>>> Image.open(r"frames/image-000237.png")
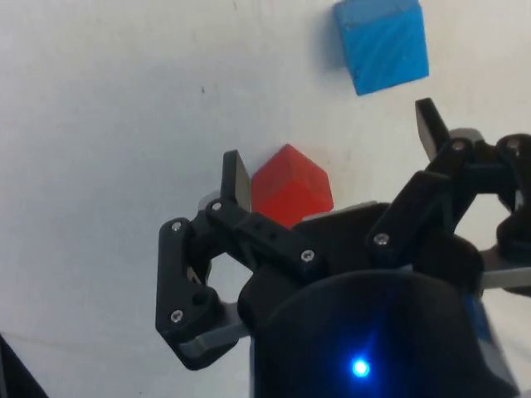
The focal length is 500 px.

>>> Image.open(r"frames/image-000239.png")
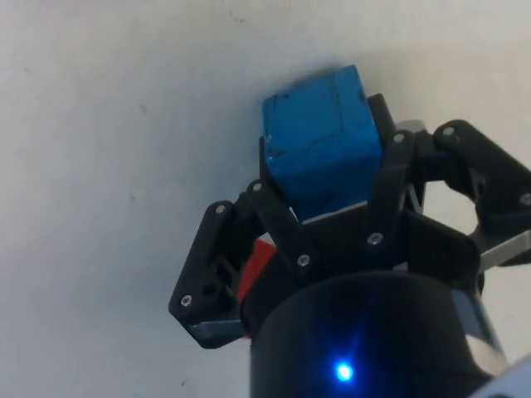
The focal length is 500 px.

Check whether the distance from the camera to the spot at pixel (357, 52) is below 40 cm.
Yes
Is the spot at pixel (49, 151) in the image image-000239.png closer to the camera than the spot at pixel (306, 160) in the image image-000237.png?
Yes
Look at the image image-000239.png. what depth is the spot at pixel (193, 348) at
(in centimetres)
44.8 cm
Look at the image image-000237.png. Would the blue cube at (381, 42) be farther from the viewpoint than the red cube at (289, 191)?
No
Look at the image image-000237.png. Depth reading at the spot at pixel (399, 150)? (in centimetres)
43.8 cm
